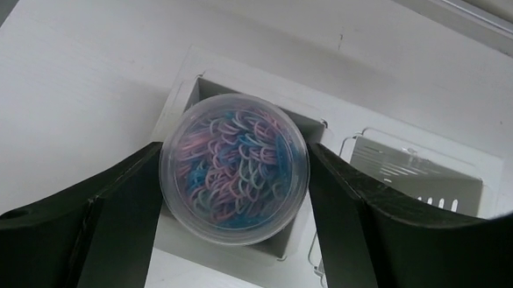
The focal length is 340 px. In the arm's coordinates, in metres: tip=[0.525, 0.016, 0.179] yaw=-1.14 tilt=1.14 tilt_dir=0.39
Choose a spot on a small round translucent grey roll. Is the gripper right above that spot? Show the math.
Small round translucent grey roll: pixel (234, 190)
Where the gripper would land: (235, 149)
Gap right in the picture ~ -0.001 m
Gap up in the picture ~ -0.018 m
Picture right, in the arm's axes = (cos(yaw), sin(yaw)) = (cos(-1.14), sin(-1.14)) = (0.418, -0.909)
Picture up, in the arm's axes = (-sin(yaw), cos(yaw)) = (0.909, 0.418)
Move = gap right * picture right + gap up * picture up = -0.001 * (0.418, -0.909) + (-0.018) * (0.909, 0.418) = (-0.017, -0.007) m
Target = tip + move = (0.525, 0.016) + (-0.017, -0.007) = (0.508, 0.009) m
Distance to move = sqrt((-0.017)**2 + (-0.007)**2) = 0.018 m
Lined up (within 0.02 m)? 0.018 < 0.02, so yes
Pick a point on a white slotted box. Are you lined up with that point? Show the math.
White slotted box: pixel (378, 120)
Where the gripper would land: (235, 149)
Gap right in the picture ~ 0.080 m
Gap up in the picture ~ 0.021 m
Picture right, in the arm's axes = (cos(yaw), sin(yaw)) = (cos(-1.14), sin(-1.14)) = (0.418, -0.909)
Picture up, in the arm's axes = (-sin(yaw), cos(yaw)) = (0.909, 0.418)
Move = gap right * picture right + gap up * picture up = 0.080 * (0.418, -0.909) + 0.021 * (0.909, 0.418) = (0.053, -0.064) m
Target = tip + move = (0.525, 0.016) + (0.053, -0.064) = (0.578, -0.048) m
Distance to move = sqrt(0.053**2 + (-0.064)**2) = 0.083 m
Lined up (within 0.02 m)? 0.083 >= 0.02, so no
